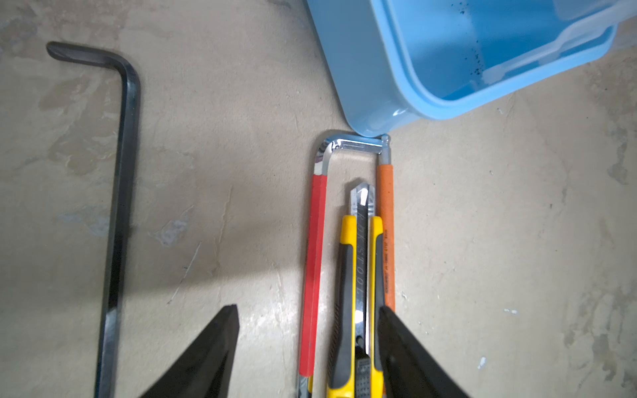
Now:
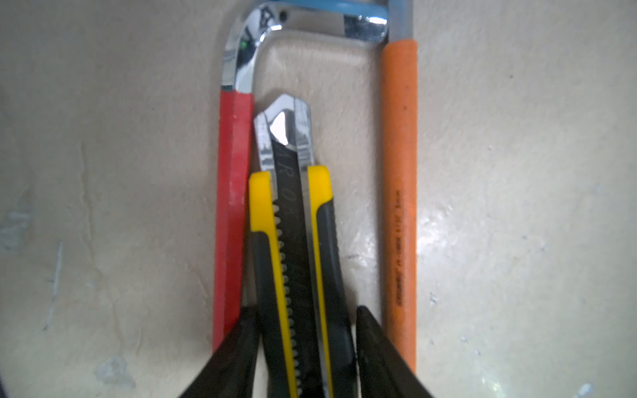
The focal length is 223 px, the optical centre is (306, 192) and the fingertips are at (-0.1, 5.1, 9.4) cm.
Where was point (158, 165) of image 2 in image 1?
[270, 204]
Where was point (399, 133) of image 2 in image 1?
[386, 203]
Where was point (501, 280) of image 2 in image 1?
[436, 286]
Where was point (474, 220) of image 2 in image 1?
[422, 250]
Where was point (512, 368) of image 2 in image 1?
[445, 345]
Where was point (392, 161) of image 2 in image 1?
[385, 215]
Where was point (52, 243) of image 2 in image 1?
[194, 242]
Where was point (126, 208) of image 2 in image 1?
[246, 225]
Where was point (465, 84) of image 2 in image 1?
[416, 184]
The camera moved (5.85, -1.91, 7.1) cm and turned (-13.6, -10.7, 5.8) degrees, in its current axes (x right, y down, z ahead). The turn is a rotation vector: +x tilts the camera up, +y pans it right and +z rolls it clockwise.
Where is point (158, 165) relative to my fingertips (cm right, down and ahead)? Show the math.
In image 1: (270, 204)
Lens distortion: small
Corrected for the turn = (270, 204) rotated by (13.6, 10.7, -5.8) degrees = (311, 152)
Parallax in x = 311 - 158 = 153 px
Pixels from centre = 311 - 306 = 5 px
Depth = (focal length * move right - pixels from centre * move ahead) / parallax = (223 * 5.85 - 5 * 7.1) / 153 = (1304.55 - 35.5) / 153 = 1269.05 / 153 = 8.3 cm
Right of the camera = (x - centre x) * depth / focal length = (158 - 306) * 8.3 / 223 = -5.5 cm
Down from the camera = (y - centre y) * depth / focal length = (165 - 192) * 8.3 / 223 = -1.0 cm
Offset = (right, down, depth) - fingertips = (-5.5, -1.0, 8.3) - (-0.1, 5.1, 9.4) = (-5.4, -6.1, -1.1) cm
Between the fingers? no
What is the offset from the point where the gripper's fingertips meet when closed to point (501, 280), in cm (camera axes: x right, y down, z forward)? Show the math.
In image 1: (436, 286)
Lens distortion: small, but non-square pixels can throw off triangulation
Depth by eye ≈ 9.8 cm
Right of the camera ≈ 8.6 cm
Down from the camera ≈ 3.6 cm
Offset = (right, down, depth) - fingertips = (8.6, 3.6, 9.8) - (-0.1, 5.1, 9.4) = (8.7, -1.5, 0.4) cm
Between the fingers? no
